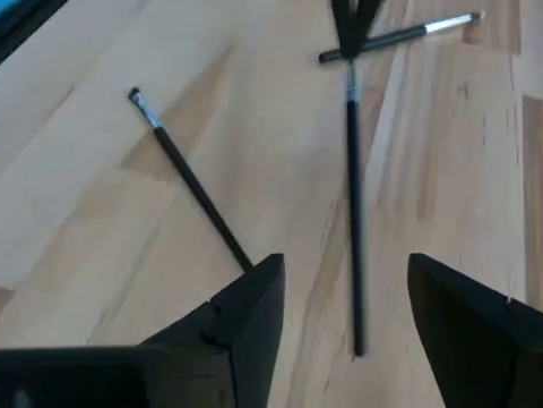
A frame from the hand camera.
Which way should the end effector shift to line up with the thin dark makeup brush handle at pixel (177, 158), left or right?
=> Left
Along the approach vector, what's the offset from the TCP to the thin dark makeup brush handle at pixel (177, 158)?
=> 0.092 m
